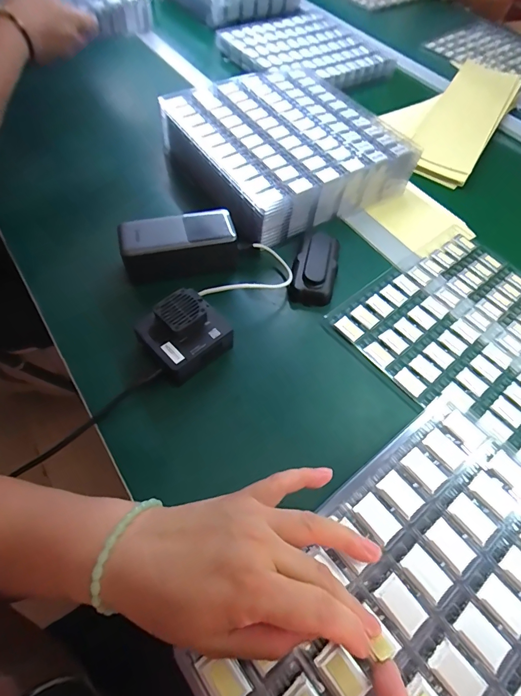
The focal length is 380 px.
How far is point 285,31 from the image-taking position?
2.570 ft

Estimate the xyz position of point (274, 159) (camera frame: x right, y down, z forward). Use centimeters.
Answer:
(1.8, -23.7, 48.1)

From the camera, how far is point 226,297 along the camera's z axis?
1.403 feet

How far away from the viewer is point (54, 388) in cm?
106.1

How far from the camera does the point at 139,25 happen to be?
78.5 centimetres

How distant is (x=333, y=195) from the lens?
19.14 inches

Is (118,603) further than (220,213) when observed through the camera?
No

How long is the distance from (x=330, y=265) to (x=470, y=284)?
182mm

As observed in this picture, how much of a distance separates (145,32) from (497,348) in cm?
93.6

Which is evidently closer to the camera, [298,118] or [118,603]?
[118,603]

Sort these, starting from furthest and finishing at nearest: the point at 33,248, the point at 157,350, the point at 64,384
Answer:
the point at 64,384
the point at 33,248
the point at 157,350

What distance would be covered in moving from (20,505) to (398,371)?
0.354 meters

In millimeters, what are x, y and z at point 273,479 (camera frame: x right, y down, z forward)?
(9, 88, 255)

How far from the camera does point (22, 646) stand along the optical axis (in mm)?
243

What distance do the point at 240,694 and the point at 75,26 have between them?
707 millimetres

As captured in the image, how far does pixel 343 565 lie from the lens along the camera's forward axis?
25.0 centimetres

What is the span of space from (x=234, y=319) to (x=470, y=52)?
895 millimetres

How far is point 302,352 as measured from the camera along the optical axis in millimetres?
414

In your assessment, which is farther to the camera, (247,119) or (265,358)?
(247,119)

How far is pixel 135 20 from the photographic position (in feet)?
2.501

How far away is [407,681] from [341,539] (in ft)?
0.277

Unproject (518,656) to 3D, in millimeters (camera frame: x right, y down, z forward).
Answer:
(154, 184, 228)

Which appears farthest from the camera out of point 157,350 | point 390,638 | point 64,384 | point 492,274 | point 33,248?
point 64,384
